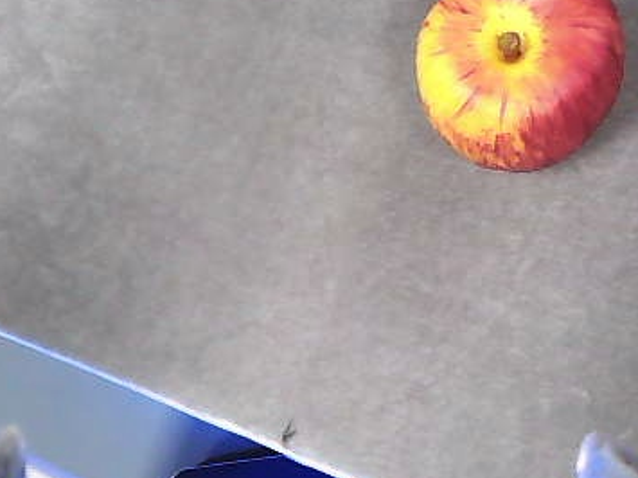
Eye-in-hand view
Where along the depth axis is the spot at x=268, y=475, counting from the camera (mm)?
The camera is 1000 millimeters from the spot at x=268, y=475.
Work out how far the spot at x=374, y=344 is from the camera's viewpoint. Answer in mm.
Somewhere near 325 millimeters.
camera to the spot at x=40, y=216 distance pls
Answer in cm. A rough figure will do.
The depth is 40 centimeters.
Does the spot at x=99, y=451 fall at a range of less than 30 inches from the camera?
No
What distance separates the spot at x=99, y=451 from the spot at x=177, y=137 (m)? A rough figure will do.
~0.91 meters
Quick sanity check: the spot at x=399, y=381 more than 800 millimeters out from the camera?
No
